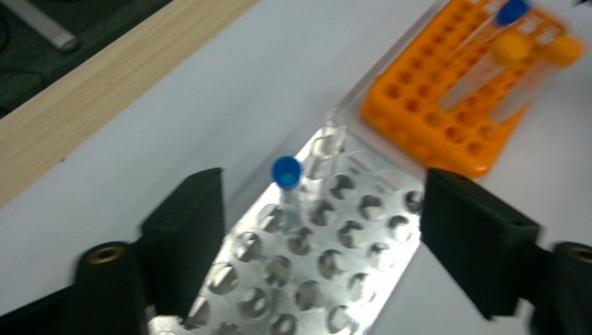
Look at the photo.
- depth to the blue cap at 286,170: 16 cm
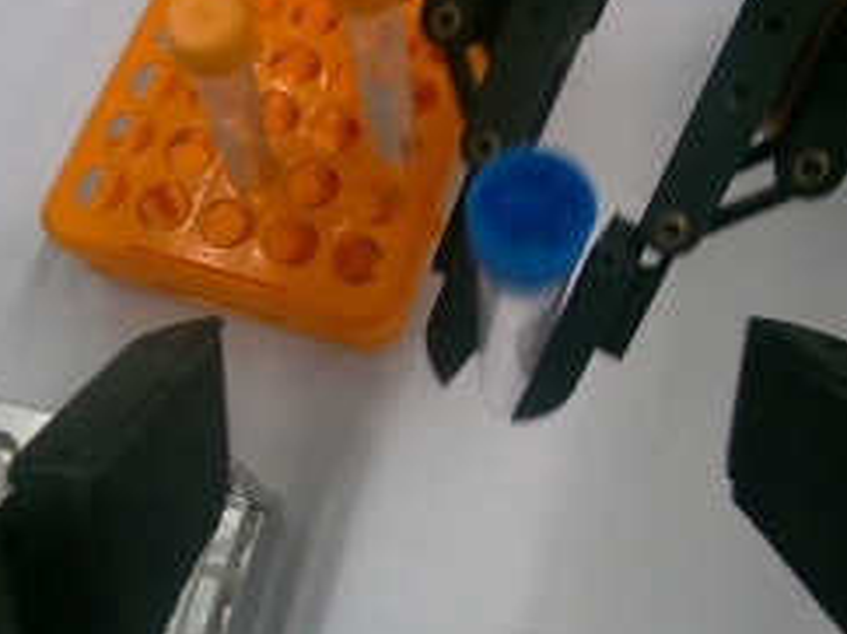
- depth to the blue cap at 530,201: 10 cm
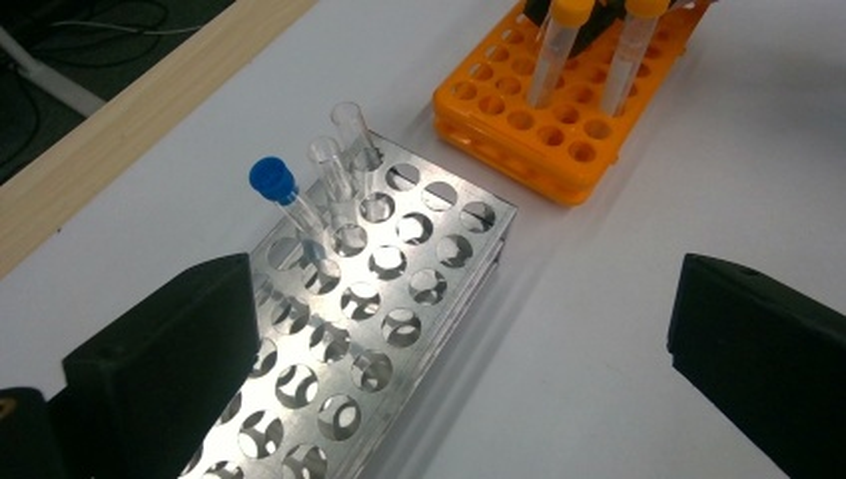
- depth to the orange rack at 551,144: 29 cm
